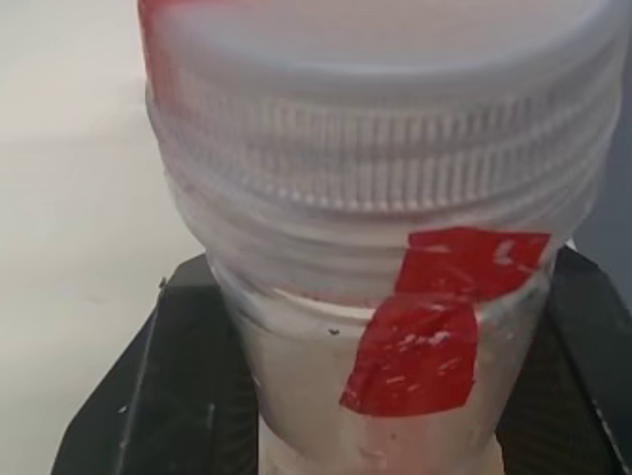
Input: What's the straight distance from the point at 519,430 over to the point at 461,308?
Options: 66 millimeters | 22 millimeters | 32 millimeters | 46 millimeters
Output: 22 millimeters
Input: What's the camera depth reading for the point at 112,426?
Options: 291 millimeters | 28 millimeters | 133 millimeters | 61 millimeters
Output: 61 millimeters
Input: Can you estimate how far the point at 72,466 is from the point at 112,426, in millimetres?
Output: 4 millimeters
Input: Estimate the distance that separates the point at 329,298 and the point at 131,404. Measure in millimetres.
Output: 19 millimeters
